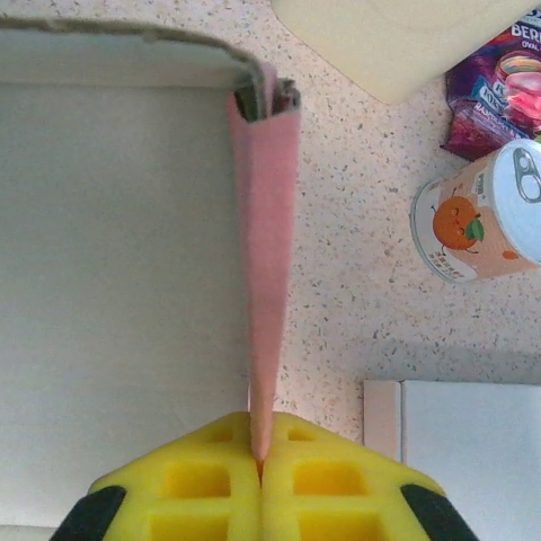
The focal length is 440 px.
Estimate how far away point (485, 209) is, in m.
0.24
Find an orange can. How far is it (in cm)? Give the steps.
Position in the image: (505, 216)
Opposite edges: (469, 165), (522, 270)
Size in pixels = √((522 − 469)² + (270 − 165)²) = 118 px
Real size ≈ 6.7 cm
Depth = focal length × real size / size in pixels = 440 × 6.7 / 118 = 25.0 cm
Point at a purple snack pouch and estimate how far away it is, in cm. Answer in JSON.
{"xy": [510, 92], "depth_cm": 31.7}
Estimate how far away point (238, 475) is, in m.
0.07
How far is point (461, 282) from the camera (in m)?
0.29
